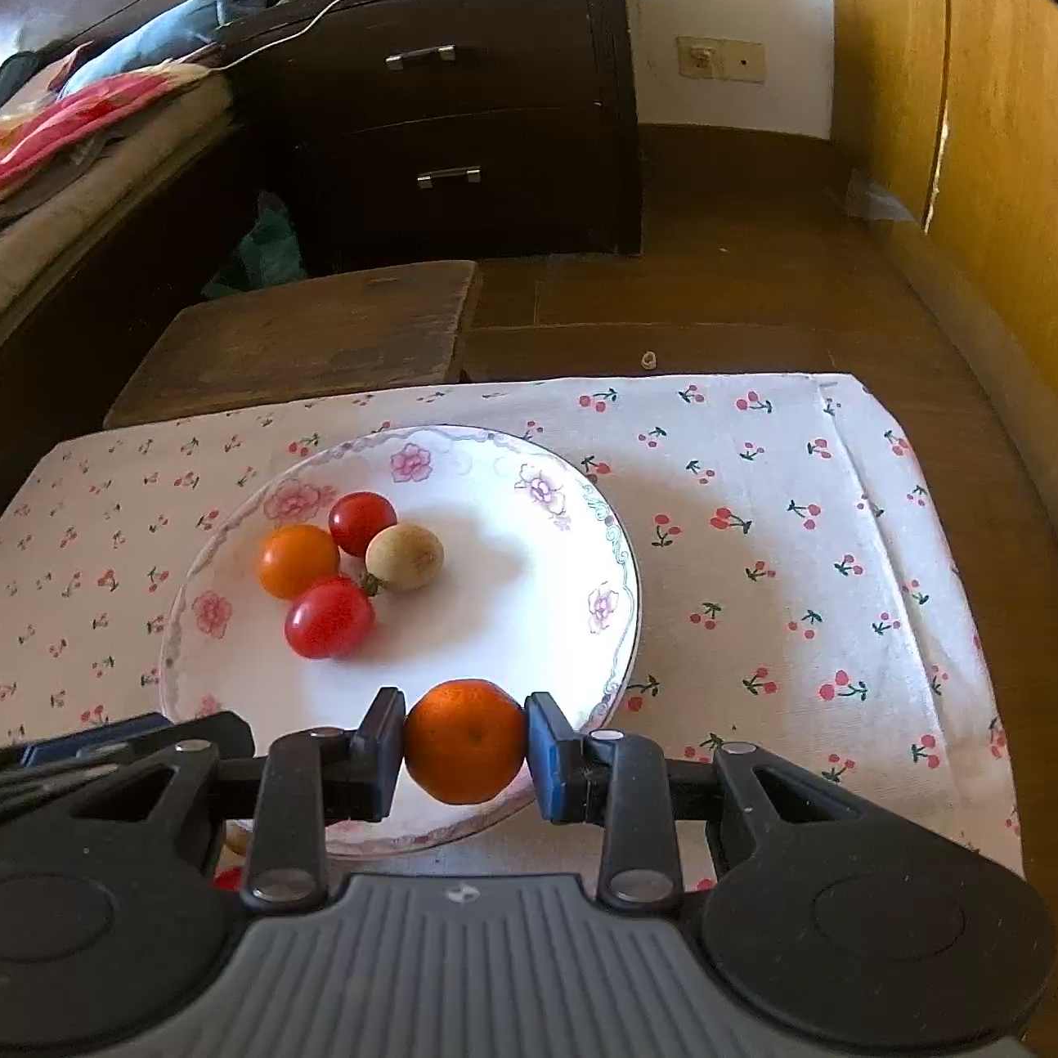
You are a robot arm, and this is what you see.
Of the brown fruit at pixel <405, 556> and the wooden stool at pixel <308, 331>, which is a longer way from the camera?
Answer: wooden stool
Jaw opening for the brown fruit at pixel <405, 556>, in centimeters? Leave out the unit.
Answer: 3.1
How much distance separates the camera from the orange fruit at pixel <298, 560>, in centimeters? Leave out the unit.
Answer: 24.3
Estimate the camera's range to the white flowered plate at pixel <537, 585>. (in centimeters) Leave out the unit.
Answer: 24.1
